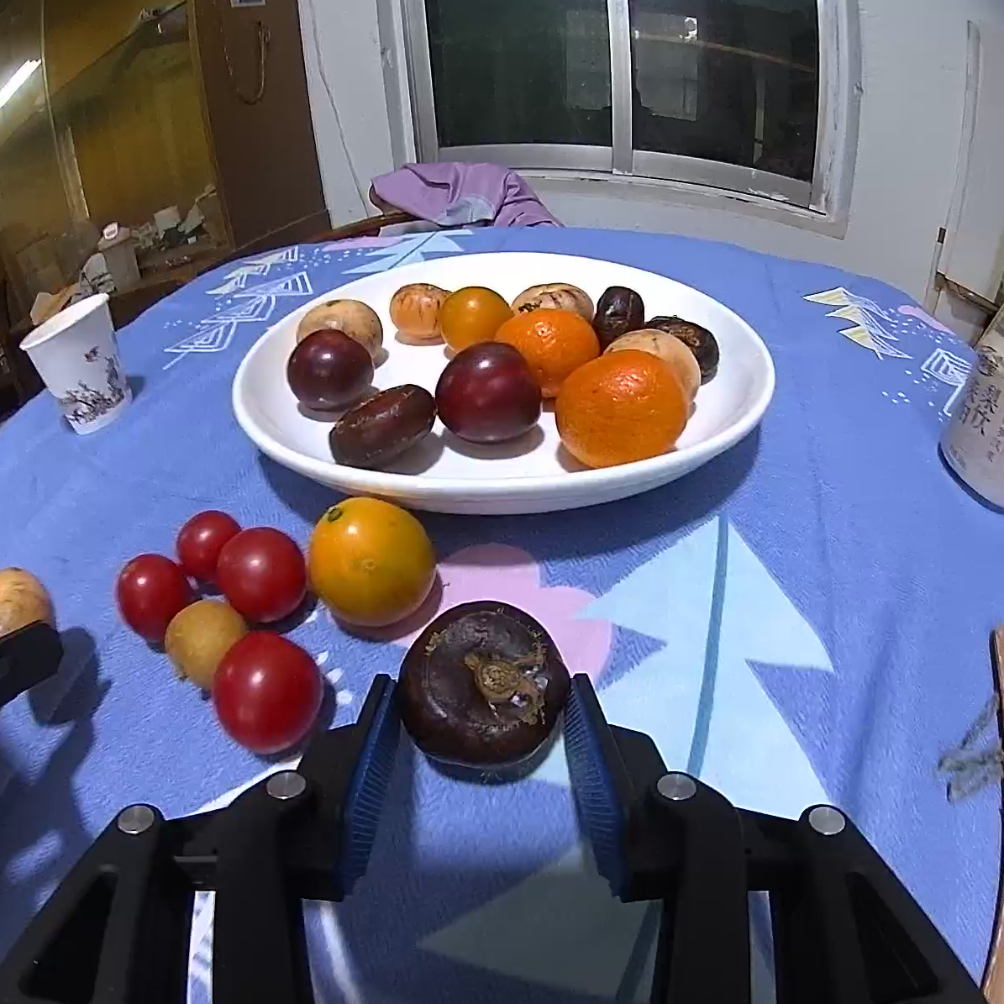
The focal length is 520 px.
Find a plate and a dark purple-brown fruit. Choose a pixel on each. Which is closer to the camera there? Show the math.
Plate: pixel (548, 483), depth ≈ 14.3 cm
Dark purple-brown fruit: pixel (482, 691), depth ≈ 11.3 cm
Comparison: 11.3 < 14.3
Closer: dark purple-brown fruit
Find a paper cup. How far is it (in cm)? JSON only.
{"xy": [71, 350], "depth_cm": 23.1}
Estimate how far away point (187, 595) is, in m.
0.156
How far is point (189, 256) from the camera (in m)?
0.939
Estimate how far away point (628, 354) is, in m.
0.163
